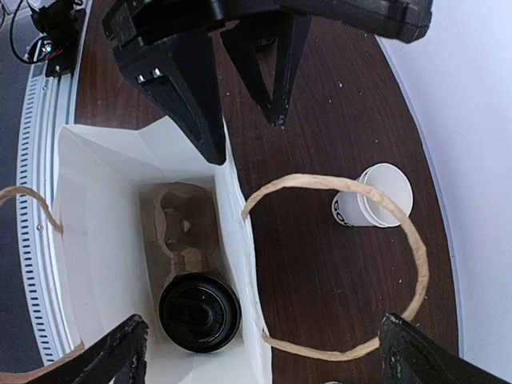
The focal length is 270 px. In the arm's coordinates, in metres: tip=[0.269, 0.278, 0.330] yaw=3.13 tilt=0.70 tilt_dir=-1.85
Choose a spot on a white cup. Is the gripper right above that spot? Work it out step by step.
White cup: pixel (354, 210)
Going straight down, the gripper lands at: (218, 278)
Error right in the picture ≈ 0.185 m
Error up in the picture ≈ 0.093 m
Picture right, in the arm's axes = (cos(yaw), sin(yaw)) = (cos(3.13), sin(3.13)) = (-1.000, 0.012)
Picture up, in the arm's axes = (-sin(yaw), cos(yaw)) = (-0.012, -1.000)
Move = error right · picture right + error up · picture up = 0.185 · (-1.000, 0.012) + 0.093 · (-0.012, -1.000) = (-0.186, -0.091) m
Target = tip + move = (0.269, 0.278) + (-0.186, -0.091) = (0.083, 0.187) m
Length of the move = √((-0.186)² + (-0.091)²) = 0.207 m
Lined up (within 0.02 m)? 0.207 ≥ 0.02, so no
